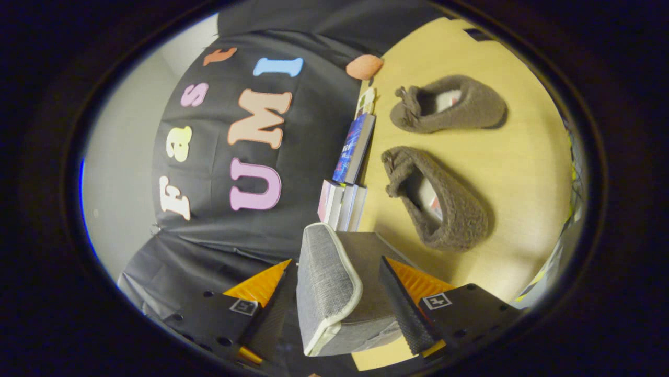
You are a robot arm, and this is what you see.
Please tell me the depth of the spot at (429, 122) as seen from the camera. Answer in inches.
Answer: 7.7 inches
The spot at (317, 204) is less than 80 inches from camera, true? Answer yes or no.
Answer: yes
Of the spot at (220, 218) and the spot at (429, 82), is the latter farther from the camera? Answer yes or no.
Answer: no
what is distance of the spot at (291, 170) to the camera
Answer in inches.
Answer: 33.9 inches
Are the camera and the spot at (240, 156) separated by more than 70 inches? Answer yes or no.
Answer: no
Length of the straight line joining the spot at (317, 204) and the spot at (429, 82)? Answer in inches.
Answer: 32.8 inches
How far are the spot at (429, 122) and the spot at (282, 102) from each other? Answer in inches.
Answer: 32.5 inches
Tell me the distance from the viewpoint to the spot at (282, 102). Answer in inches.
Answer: 29.5 inches
